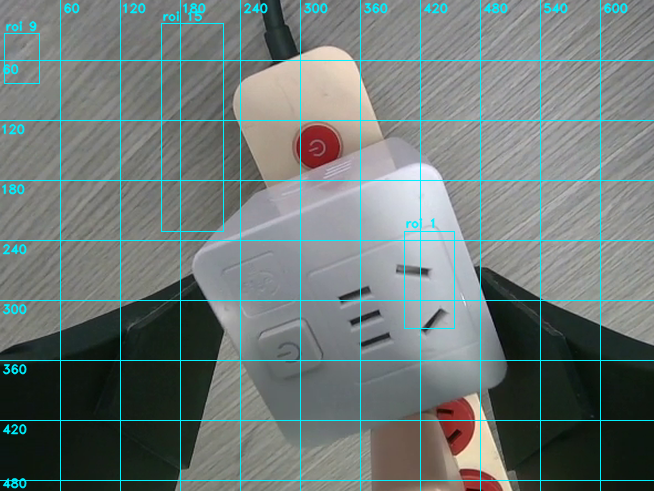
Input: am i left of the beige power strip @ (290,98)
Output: No.
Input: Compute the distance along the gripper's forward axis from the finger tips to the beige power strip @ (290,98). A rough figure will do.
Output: Roughly 4 cm.
